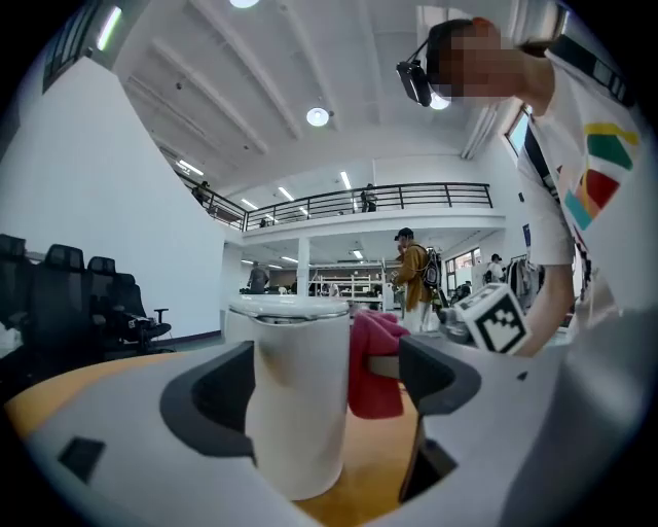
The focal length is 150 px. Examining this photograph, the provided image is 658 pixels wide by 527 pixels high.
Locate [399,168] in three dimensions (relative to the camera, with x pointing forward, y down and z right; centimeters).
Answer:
(445.1, -319.9, 240.4)

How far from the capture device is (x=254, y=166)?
582.6 centimetres

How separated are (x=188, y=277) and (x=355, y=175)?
670.6 cm

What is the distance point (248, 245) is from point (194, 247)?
3244 mm

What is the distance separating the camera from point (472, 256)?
474.1 cm

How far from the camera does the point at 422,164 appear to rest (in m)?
4.197

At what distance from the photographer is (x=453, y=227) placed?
3.179m

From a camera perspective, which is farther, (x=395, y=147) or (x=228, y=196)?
(x=228, y=196)

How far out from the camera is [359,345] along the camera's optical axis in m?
0.157

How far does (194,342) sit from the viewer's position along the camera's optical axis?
80.17 inches

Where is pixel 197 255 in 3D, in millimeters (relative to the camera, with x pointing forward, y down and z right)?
(2377, -142, -2406)

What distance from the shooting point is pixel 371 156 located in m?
4.607

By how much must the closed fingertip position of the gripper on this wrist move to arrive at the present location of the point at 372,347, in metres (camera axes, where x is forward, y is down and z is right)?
(0.045, 0.039, 0.041)

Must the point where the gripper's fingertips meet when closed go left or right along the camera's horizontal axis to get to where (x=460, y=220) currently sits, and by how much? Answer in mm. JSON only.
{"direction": "right", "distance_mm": 3283}

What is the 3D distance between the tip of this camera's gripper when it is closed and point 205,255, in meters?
3.394

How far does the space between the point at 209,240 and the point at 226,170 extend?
5719 mm

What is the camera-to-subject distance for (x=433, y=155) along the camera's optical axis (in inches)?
160.18

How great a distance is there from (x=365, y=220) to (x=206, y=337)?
14.606 feet

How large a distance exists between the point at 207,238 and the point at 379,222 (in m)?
3.934

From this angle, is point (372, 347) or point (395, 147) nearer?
point (372, 347)

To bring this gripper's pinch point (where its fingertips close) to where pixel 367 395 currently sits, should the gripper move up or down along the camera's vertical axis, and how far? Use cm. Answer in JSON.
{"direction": "down", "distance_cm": 10.1}

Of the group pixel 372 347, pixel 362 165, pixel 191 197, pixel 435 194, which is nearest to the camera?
pixel 372 347

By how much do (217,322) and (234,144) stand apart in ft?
21.252

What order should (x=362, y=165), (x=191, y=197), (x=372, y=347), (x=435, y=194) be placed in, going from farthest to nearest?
(x=362, y=165)
(x=435, y=194)
(x=191, y=197)
(x=372, y=347)

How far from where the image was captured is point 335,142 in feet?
15.734

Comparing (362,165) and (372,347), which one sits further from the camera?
(362,165)

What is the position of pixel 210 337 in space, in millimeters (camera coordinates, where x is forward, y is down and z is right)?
(2421, 1436, -2287)
